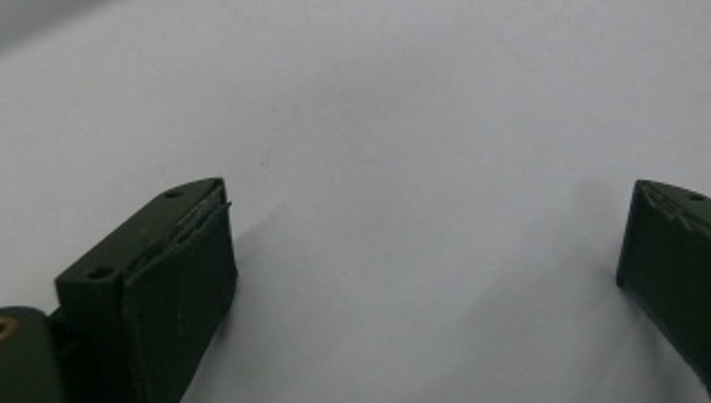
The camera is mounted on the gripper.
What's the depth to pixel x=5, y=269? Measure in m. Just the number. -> 0.108
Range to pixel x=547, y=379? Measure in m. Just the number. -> 0.091
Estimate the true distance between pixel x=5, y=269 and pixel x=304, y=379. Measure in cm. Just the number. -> 6.8
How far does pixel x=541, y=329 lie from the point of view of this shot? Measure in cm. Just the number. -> 9.5
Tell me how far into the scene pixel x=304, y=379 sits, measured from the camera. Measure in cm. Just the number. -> 9.4
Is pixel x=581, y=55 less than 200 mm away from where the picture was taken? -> Yes
